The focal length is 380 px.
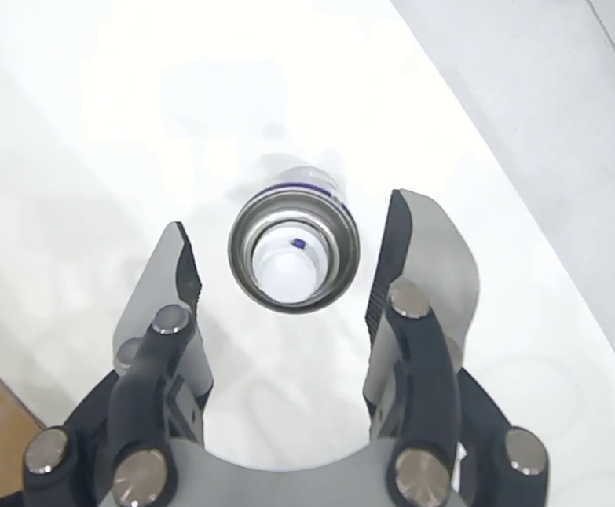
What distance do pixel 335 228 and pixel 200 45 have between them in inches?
5.82

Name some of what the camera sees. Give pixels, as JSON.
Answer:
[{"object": "metal-ended can", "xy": [292, 259]}]

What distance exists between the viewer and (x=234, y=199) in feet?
0.72

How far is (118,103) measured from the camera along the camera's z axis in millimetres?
204

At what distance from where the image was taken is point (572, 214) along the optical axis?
2.800 feet

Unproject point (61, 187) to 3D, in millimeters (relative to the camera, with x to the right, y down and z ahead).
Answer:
(-149, -37, 221)

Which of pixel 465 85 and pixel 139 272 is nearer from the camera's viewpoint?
pixel 139 272

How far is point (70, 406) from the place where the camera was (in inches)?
10.62

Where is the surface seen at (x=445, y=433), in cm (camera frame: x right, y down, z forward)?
(2.2, 2.9, 6.5)

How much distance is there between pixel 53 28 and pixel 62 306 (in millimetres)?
170

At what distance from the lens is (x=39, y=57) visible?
0.20 m

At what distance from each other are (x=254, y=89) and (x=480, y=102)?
2.471 feet

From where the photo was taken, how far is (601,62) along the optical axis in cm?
74.8

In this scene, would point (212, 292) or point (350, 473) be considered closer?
point (350, 473)

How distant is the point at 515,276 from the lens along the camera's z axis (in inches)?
8.83

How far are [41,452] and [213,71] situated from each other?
0.600 ft

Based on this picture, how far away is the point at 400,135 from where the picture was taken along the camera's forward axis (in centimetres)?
20.3
